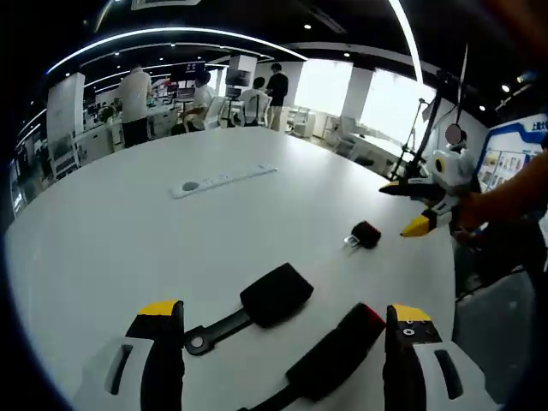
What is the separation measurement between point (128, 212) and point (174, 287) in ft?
0.688

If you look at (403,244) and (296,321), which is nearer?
(296,321)

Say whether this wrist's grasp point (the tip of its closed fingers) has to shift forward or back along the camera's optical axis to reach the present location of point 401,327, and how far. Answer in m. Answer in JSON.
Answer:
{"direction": "back", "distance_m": 0.048}

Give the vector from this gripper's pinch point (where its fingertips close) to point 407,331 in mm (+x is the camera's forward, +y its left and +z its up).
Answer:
(-53, -59, 2)

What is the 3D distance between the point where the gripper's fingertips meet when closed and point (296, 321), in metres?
0.098

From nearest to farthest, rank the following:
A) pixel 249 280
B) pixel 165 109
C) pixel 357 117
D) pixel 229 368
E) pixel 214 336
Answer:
pixel 229 368, pixel 214 336, pixel 249 280, pixel 165 109, pixel 357 117

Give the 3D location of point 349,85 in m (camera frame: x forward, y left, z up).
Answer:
(3.404, -1.674, 3.355)

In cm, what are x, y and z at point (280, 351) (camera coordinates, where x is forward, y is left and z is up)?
(15.7, 0.3, -14.2)

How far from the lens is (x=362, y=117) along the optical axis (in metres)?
3.584

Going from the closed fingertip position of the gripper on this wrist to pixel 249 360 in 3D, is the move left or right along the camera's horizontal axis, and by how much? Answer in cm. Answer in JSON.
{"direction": "left", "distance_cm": 3.8}

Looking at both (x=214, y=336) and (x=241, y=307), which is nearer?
(x=214, y=336)

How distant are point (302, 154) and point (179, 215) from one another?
0.561 m

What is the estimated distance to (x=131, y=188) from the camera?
1.062 ft

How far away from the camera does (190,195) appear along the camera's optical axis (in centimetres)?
34.5

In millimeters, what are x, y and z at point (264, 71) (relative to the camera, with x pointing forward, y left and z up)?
(4075, 560, 4410)

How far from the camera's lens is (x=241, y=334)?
0.165 metres

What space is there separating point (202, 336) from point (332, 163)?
725 mm

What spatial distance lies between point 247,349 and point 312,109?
5.262m

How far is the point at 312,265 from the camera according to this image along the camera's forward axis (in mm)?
265

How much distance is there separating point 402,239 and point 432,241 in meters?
0.148

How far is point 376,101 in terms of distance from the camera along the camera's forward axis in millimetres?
3221

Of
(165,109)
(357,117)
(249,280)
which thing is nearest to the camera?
(249,280)

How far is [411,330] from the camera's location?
0.204 feet

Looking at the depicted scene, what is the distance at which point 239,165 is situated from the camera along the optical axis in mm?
503

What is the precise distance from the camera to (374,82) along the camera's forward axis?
118.55 inches

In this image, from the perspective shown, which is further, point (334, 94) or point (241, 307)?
point (334, 94)

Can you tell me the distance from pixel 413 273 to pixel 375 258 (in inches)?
3.77
